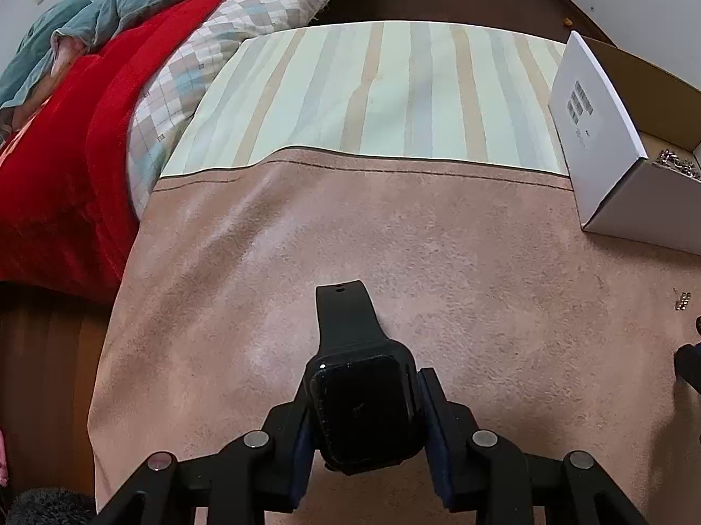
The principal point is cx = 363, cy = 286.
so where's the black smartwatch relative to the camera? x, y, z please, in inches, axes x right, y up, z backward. -0.1, -1.0, -3.5
